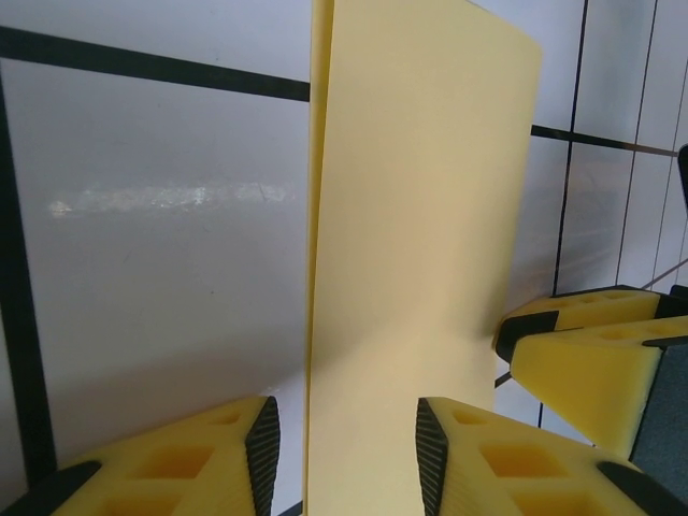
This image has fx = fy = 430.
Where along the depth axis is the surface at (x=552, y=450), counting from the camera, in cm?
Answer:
About 7 cm from the camera.
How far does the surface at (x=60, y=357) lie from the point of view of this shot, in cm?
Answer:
7 cm from the camera.
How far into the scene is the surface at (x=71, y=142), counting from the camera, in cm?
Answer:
I'd estimate 6 cm.
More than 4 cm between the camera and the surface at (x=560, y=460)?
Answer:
yes
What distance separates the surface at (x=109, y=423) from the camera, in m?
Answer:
The camera is 0.07 m from the surface at (x=109, y=423).
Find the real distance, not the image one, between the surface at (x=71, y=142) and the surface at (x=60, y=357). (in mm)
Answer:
About 33 mm apart.
